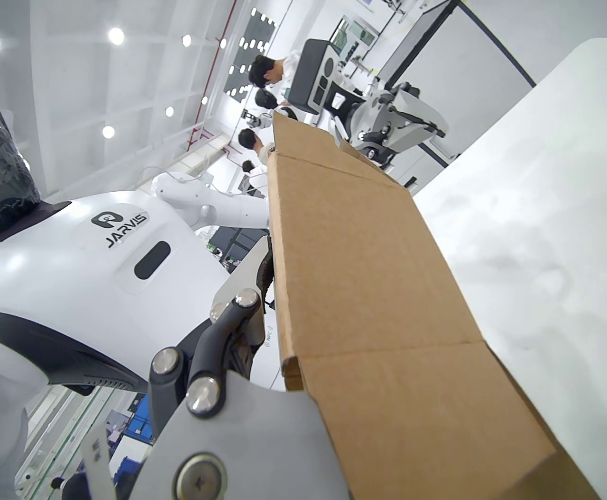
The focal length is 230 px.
Q: For the surface at (141, 12) and the surface at (105, 198), whose distance to the camera is larger? Reply in plain English.
A: The surface at (141, 12), by depth.
Q: How far from the camera would you say the surface at (179, 47) is? Reply in plain English.
A: About 14.7 ft.
Q: depth of the surface at (437, 40)
Reply in plain English.
A: The camera is 2.2 ft from the surface at (437, 40).
Q: the surface at (221, 152) further than 50 ft from cam
Write 1 for yes and 0 for no.
A: 0
Q: If you measured straight from the surface at (480, 227) to the surface at (437, 40) with a ruler, what would you get? Reply in plain English.
A: It comes to 2.2 ft.
Q: Work out whether the surface at (288, 28) or the surface at (480, 227) is the more distant one. Reply in plain English.
A: The surface at (288, 28) is deeper.
Q: how far between the surface at (179, 47) and the surface at (141, 12)
Reply in plain English.
A: Somewhere around 3.7 ft.
